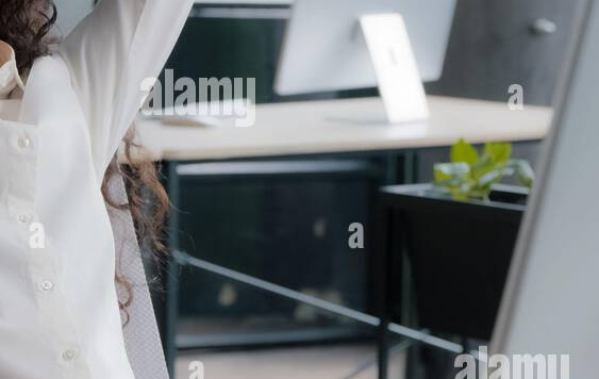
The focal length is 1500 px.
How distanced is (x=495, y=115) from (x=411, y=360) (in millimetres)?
649

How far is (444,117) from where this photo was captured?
373 cm

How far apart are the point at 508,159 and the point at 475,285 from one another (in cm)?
27

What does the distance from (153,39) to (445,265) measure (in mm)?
1554

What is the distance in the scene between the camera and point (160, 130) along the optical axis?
318cm

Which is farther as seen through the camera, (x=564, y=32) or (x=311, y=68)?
(x=564, y=32)

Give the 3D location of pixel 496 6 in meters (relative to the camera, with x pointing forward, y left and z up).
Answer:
(4.12, -0.53, 0.50)

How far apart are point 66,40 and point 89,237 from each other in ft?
0.93

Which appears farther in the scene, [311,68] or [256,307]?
[256,307]

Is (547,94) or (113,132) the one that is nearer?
(113,132)

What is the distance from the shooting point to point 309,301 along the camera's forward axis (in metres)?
3.78

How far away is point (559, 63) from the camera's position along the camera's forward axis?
4115mm

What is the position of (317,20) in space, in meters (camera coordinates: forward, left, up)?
(3.36, -0.04, 0.38)

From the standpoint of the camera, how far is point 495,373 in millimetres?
877

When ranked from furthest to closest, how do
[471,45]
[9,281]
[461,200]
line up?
[471,45] → [461,200] → [9,281]

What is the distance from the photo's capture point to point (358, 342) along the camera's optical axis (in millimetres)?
4749

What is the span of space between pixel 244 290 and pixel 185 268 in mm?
232

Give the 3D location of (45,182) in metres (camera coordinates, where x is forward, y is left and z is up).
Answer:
(1.46, 0.25, 0.01)

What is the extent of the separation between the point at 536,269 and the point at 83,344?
0.66 metres

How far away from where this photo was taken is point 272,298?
15.2 ft

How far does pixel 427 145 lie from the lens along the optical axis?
331cm

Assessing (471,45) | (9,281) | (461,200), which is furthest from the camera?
(471,45)

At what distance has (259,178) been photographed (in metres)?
4.55
